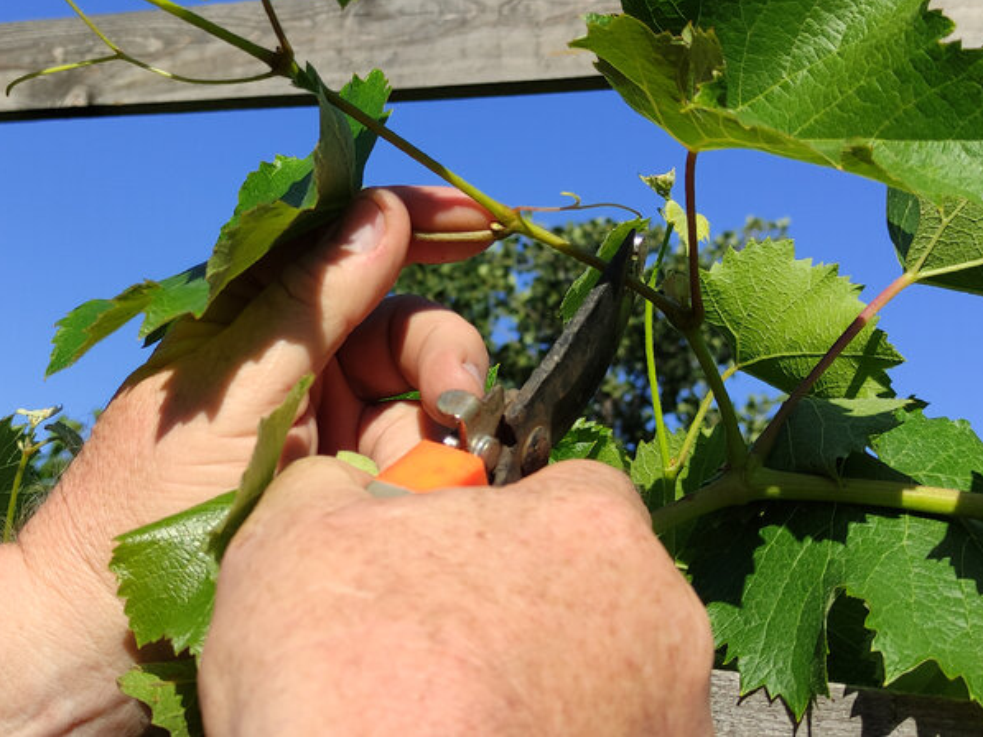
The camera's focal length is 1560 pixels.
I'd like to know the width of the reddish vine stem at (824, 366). Just about 0.003 m.
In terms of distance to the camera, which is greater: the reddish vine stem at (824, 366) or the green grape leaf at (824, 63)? I'd go with the reddish vine stem.
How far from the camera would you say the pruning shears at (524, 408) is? Around 0.471 m.
